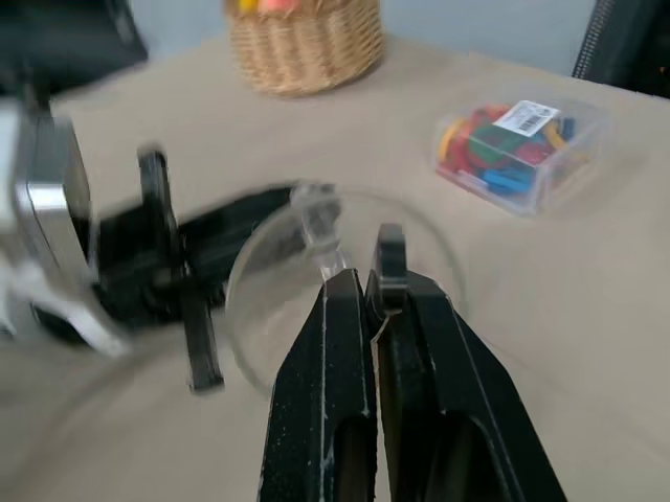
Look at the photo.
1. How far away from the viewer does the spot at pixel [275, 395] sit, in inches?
2.5 in
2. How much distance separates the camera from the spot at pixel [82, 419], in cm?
26.4 cm
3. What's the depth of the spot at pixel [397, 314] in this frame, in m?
0.075 m
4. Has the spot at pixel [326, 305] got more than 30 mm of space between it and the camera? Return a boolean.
True
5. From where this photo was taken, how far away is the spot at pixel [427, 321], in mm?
72 mm
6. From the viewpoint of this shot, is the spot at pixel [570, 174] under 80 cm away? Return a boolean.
True
